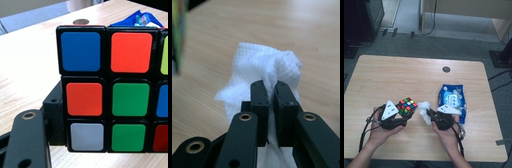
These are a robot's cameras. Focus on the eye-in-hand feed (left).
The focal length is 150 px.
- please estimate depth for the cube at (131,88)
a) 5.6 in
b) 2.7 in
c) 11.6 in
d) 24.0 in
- b) 2.7 in
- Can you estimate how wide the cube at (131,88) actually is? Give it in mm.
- 16 mm
